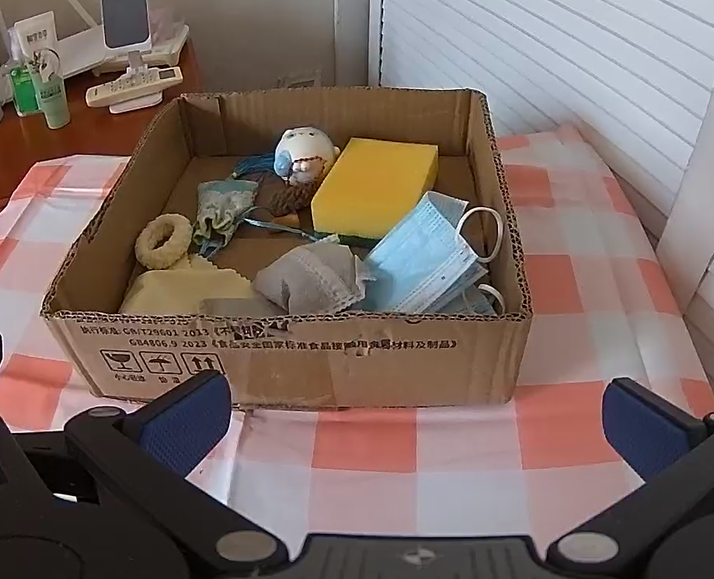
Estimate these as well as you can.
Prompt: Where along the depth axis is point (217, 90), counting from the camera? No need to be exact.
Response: roughly 100 centimeters

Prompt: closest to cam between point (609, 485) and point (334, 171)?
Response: point (609, 485)

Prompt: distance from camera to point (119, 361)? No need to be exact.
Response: roughly 29 centimeters

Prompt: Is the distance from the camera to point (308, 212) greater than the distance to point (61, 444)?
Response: yes

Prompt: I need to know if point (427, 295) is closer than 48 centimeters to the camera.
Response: yes

